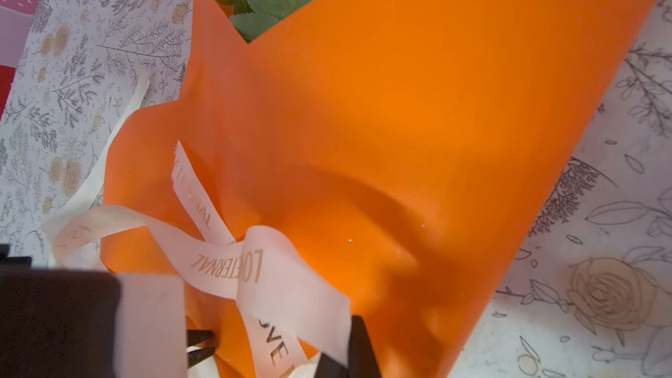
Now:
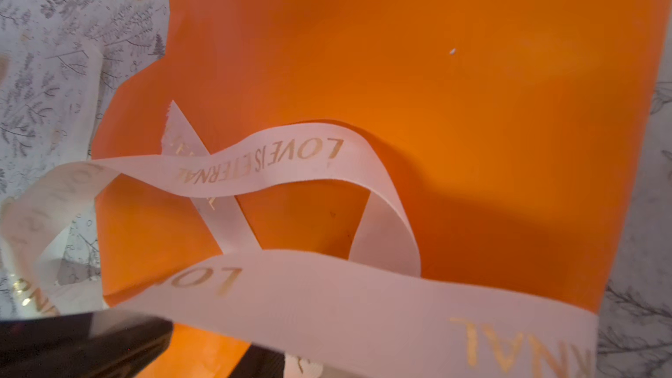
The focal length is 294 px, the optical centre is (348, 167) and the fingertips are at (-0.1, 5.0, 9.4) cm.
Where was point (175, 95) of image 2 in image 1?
[182, 138]
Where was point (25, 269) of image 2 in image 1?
[54, 259]
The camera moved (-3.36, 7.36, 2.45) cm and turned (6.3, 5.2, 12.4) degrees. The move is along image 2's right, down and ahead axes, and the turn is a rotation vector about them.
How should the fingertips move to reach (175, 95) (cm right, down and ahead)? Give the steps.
Match in image 1: (182, 138)
Lens distortion: small
Corrected for the turn = (182, 138) rotated by (-6.3, -5.2, -12.4) degrees = (146, 211)
Shift in y = 211 - 95 = 116 px
Pixels from centre = 211 - 167 = 44 px
Depth = (focal length * move down - pixels from centre * move ahead) / shift = (294 * 7.36 - 44 * 2.45) / 116 = (2163.84 - 107.8) / 116 = 2056.04 / 116 = 17.7 cm
Right of the camera ~ -10.4 cm
Down from the camera ~ -4.0 cm
Offset = (right, down, depth) - fingertips = (-10.4, -4.0, 17.7) - (-0.1, 5.0, 9.4) = (-10.3, -9.0, 8.3) cm
Between the fingers? no
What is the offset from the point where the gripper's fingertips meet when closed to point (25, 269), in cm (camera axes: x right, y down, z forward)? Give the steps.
Match in image 1: (54, 259)
Lens distortion: small
Corrected for the turn = (54, 259) rotated by (-6.3, -5.2, -12.4) degrees = (11, 383)
Shift in y = 383 - 269 = 114 px
Pixels from centre = 383 - 167 = 216 px
Depth = (focal length * move down - pixels from centre * move ahead) / shift = (294 * 7.36 - 216 * 2.45) / 114 = (2163.84 - 529.2) / 114 = 1634.64 / 114 = 14.3 cm
Right of the camera ~ -15.7 cm
Down from the camera ~ 4.6 cm
Offset = (right, down, depth) - fingertips = (-15.7, 4.6, 14.3) - (-0.1, 5.0, 9.4) = (-15.6, -0.4, 4.9) cm
Between the fingers? no
